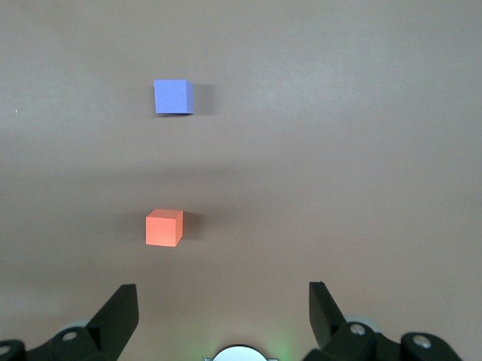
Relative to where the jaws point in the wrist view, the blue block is 177 mm up.
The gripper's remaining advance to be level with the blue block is 393 mm.
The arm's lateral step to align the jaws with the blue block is 112 mm left.
